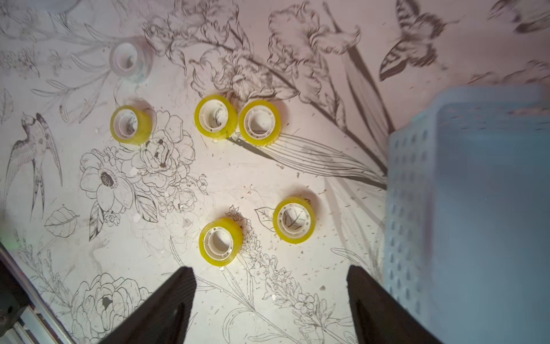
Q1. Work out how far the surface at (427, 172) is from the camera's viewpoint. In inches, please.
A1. 5.4

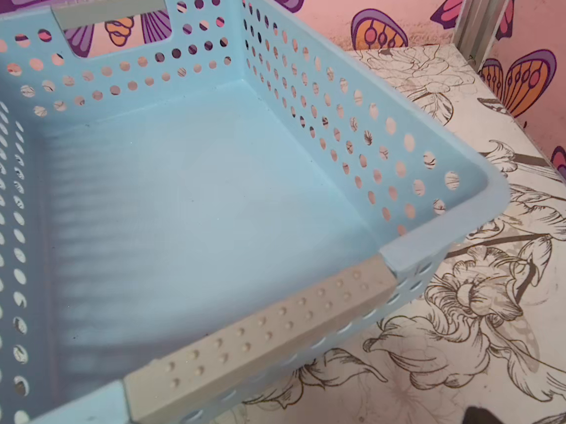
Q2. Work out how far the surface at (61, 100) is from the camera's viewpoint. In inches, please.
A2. 11.3

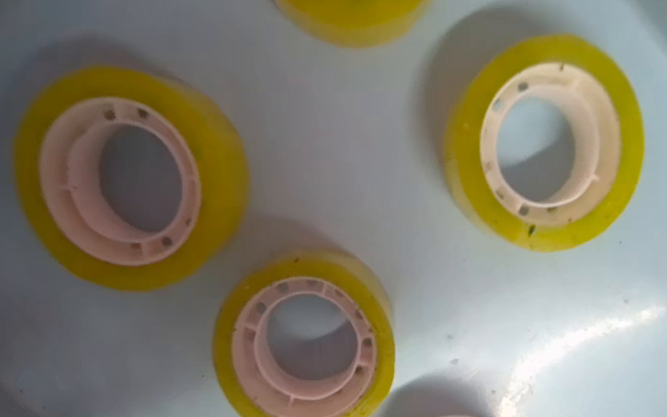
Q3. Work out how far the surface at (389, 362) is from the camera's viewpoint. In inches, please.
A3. 4.9

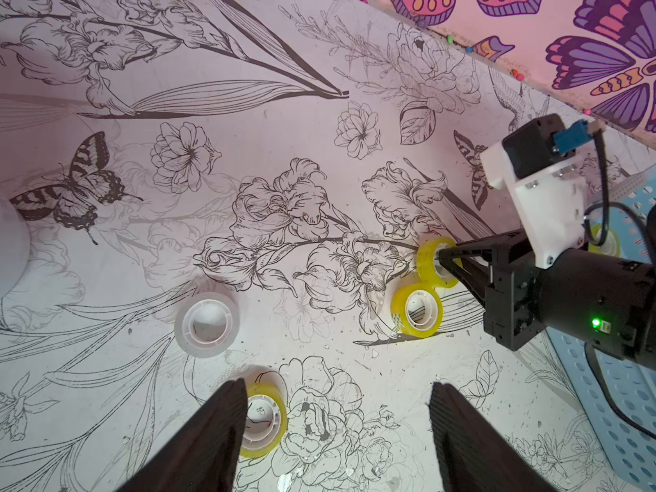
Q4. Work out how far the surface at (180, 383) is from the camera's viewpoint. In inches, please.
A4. 8.7

